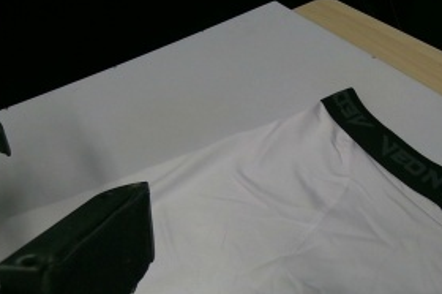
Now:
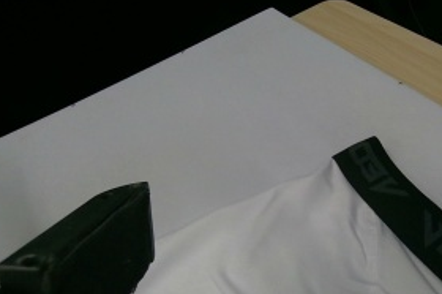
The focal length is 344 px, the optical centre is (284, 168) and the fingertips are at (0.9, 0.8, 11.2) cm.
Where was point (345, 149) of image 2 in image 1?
[329, 95]
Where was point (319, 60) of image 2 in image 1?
[313, 40]
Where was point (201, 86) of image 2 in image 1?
[216, 56]
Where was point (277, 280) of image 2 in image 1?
[279, 175]
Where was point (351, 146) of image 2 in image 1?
[334, 93]
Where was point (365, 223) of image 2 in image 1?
[342, 141]
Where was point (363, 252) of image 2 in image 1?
[340, 158]
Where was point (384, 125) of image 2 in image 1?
[359, 83]
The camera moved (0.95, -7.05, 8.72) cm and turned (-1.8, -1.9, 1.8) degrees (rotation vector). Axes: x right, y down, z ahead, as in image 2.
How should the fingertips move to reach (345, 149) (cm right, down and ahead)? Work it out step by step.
In image 1: (329, 95)
Lens distortion: small
With the camera's turn undone = (329, 95) rotated by (1.8, 1.9, -1.8) degrees = (339, 82)
Parallax in y = 82 - 149 = -67 px
Pixels from centre = 82 - 168 = -86 px
Depth = (focal length * move down - pixels from centre * move ahead) / parallax = (344 * (-7.05) - (-86) * 8.72) / (-67) = (-2425.2 - (-749.92)) / (-67) = -1675.28 / (-67) = 25.0 cm
Right of the camera = (x - centre x) * depth / focal length = (345 - 284) * 25.0 / 344 = 4.4 cm
Down from the camera = (y - centre y) * depth / focal length = (149 - 168) * 25.0 / 344 = -1.4 cm
Offset = (right, down, depth) - fingertips = (4.4, -1.4, 25.0) - (0.9, 0.8, 11.2) = (3.5, -2.2, 13.8) cm
Between the fingers? no
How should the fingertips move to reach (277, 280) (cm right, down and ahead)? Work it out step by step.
In image 1: (279, 175)
Lens distortion: small
With the camera's turn undone = (279, 175) rotated by (1.8, 1.9, -1.8) degrees = (290, 164)
Parallax in y = 164 - 280 = -116 px
Pixels from centre = 164 - 168 = -4 px
Depth = (focal length * move down - pixels from centre * move ahead) / parallax = (344 * (-7.05) - (-4) * 8.72) / (-116) = (-2425.2 - (-34.88)) / (-116) = -2390.32 / (-116) = 20.6 cm
Right of the camera = (x - centre x) * depth / focal length = (277 - 284) * 20.6 / 344 = -0.4 cm
Down from the camera = (y - centre y) * depth / focal length = (280 - 168) * 20.6 / 344 = 6.7 cm
Offset = (right, down, depth) - fingertips = (-0.4, 6.7, 20.6) - (0.9, 0.8, 11.2) = (-1.3, 5.9, 9.4) cm
Between the fingers? no
